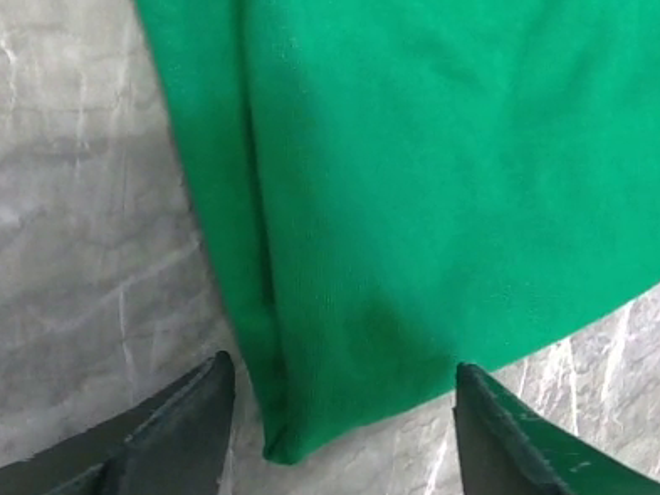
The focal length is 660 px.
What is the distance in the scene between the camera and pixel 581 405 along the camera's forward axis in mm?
232

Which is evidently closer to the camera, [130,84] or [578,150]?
[130,84]

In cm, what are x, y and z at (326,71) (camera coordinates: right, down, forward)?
(-0.1, -3.9, 15.0)

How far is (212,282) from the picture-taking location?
150 mm

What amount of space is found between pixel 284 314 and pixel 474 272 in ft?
0.194

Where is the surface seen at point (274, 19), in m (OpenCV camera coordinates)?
(-0.011, -0.047, 0.141)

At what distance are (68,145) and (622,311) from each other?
19.7 centimetres

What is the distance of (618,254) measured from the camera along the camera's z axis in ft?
0.681

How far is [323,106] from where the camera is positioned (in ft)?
0.491

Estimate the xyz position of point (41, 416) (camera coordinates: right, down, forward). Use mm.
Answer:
(-58, 34, 133)

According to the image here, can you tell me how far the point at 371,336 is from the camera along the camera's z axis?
16.0cm

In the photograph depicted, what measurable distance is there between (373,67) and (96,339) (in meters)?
0.087

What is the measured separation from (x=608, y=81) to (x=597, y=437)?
0.130m

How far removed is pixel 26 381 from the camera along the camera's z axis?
13.0 centimetres

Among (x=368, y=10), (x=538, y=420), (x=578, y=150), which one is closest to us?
(x=538, y=420)

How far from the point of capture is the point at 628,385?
24.7 centimetres

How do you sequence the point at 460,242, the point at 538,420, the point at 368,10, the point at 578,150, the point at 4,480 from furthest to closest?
the point at 578,150 > the point at 460,242 > the point at 368,10 > the point at 538,420 > the point at 4,480

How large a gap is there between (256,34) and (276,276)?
0.051m

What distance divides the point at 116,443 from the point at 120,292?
0.167 ft

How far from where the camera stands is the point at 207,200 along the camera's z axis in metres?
0.145

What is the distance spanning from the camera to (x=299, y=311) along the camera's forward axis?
148 mm

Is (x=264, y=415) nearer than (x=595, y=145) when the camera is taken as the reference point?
Yes

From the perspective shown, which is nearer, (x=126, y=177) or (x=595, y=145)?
(x=126, y=177)
